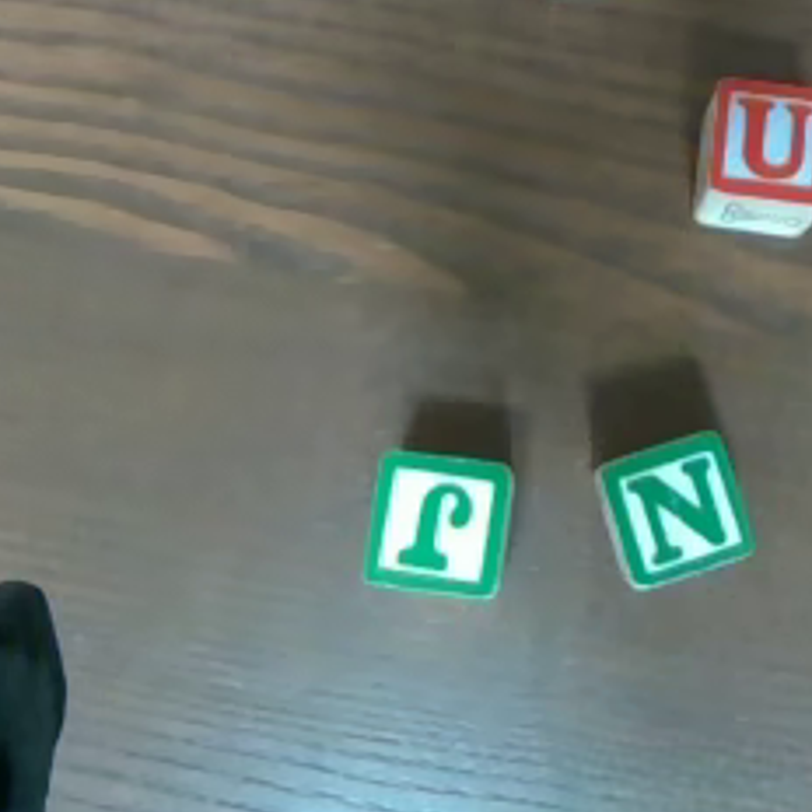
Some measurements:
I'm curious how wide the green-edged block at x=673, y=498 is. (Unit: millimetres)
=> 31 mm.
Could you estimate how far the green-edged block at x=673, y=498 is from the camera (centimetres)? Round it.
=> 26 cm.
